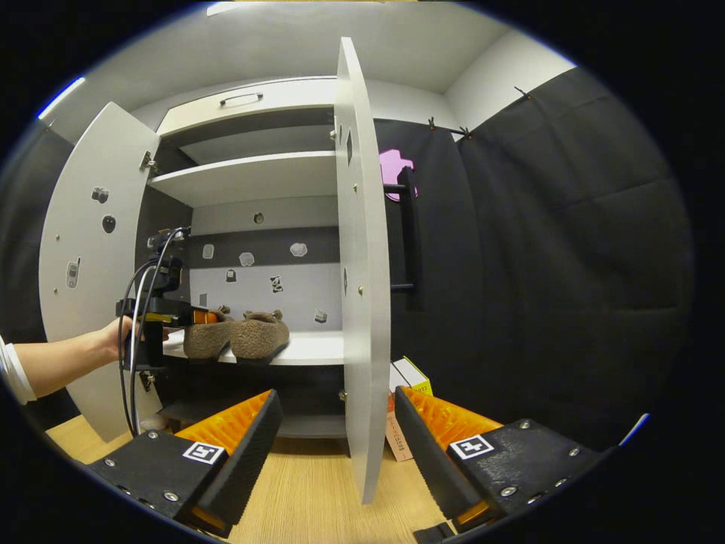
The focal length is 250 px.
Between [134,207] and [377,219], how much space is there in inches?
21.70

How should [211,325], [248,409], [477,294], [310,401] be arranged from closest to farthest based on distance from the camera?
[248,409] < [211,325] < [310,401] < [477,294]

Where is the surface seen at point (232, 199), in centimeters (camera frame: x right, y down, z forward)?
(-39.4, -26.1, 63.2)

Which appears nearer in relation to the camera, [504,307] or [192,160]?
[192,160]

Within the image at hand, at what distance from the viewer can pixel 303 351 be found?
45.6 centimetres

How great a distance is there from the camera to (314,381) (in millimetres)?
665

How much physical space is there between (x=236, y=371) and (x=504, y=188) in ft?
3.974

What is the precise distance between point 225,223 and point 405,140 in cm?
83.6

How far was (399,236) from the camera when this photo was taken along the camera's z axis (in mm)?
869

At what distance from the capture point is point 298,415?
466 mm

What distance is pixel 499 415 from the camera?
2.173 ft

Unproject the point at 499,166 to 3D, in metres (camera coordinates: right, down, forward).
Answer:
(0.565, -0.475, 0.764)

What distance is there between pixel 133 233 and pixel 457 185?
1.121 meters

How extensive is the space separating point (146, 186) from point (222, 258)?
0.362 meters

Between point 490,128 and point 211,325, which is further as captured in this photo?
point 490,128

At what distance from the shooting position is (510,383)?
0.670 meters

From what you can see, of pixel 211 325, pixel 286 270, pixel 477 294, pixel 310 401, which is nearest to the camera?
pixel 211 325

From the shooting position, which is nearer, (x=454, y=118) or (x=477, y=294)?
(x=477, y=294)

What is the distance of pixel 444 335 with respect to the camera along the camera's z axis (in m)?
0.851

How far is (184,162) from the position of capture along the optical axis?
1.682 ft

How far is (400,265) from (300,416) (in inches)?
25.33

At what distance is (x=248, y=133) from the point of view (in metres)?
0.493

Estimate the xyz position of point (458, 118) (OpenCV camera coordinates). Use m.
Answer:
(0.789, -1.339, 1.389)
